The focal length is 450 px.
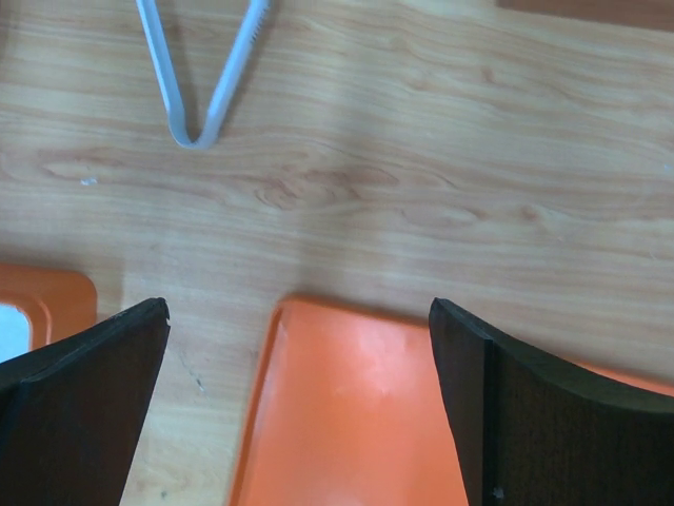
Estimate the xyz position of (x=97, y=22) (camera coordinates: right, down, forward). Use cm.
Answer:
(-13.3, -12.8, 24.3)

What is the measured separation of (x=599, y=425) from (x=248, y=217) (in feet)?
0.74

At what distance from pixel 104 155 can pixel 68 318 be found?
0.09 m

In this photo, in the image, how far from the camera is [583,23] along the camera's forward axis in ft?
0.84

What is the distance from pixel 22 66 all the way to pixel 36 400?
0.25 meters

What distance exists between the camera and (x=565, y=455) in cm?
7.1

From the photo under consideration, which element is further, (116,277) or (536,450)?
(116,277)

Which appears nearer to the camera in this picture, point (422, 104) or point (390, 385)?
point (422, 104)

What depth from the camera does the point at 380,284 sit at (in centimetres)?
27.4

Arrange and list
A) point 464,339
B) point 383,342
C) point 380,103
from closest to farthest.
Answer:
1. point 464,339
2. point 380,103
3. point 383,342

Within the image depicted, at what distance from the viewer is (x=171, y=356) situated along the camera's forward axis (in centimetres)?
27.6

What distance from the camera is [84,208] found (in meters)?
0.26

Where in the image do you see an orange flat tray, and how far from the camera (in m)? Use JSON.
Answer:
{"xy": [357, 422], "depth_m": 0.288}

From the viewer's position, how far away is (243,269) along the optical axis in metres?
0.27

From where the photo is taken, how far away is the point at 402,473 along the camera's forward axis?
295mm

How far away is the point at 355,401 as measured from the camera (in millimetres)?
285

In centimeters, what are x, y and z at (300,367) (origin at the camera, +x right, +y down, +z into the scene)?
(-2.3, 7.1, 28.0)

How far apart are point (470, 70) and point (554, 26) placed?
0.05 metres
